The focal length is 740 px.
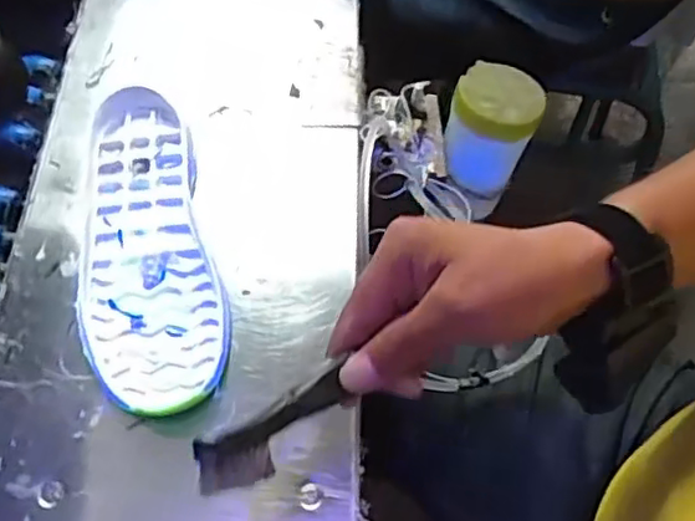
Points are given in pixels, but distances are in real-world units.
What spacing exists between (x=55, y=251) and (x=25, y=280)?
0.088ft

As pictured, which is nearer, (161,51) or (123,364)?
(123,364)

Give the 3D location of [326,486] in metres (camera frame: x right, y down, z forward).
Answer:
(-0.012, 0.132, 0.442)

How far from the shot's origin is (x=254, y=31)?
2.033 ft

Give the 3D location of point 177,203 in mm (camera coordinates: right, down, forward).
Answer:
(-119, -40, 519)

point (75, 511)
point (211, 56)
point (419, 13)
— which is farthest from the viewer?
point (419, 13)

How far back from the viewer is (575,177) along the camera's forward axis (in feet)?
3.176

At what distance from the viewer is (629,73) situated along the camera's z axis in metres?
0.834

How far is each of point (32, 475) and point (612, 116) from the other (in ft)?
2.422

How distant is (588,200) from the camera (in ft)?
3.240

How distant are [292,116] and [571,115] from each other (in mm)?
440

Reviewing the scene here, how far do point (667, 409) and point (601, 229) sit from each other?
262mm

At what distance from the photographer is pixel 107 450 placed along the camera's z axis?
0.450 metres

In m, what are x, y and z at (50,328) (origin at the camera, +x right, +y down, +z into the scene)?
(-0.193, 0.044, 0.486)

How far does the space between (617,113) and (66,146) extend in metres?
0.636

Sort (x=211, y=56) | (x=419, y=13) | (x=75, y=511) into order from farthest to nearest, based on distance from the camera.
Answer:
1. (x=419, y=13)
2. (x=211, y=56)
3. (x=75, y=511)

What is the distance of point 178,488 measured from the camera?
0.443m

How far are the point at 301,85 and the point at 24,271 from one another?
0.246m

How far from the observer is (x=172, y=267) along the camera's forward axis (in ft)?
1.629

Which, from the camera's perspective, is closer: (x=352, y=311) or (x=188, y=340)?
(x=352, y=311)

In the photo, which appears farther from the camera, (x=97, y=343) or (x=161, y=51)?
(x=161, y=51)

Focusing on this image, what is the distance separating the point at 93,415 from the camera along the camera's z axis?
1.504 ft

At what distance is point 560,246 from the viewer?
348 mm
